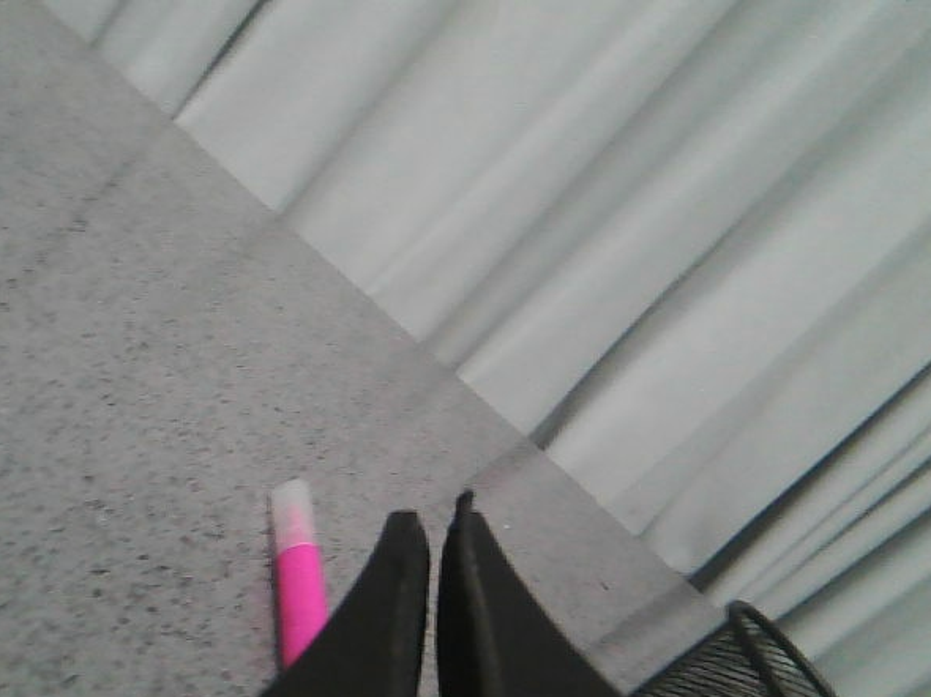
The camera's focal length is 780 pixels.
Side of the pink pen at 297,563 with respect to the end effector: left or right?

left

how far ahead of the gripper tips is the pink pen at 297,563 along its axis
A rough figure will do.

roughly 14 cm

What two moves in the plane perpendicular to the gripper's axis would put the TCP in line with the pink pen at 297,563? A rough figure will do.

5 cm left, then 10 cm down

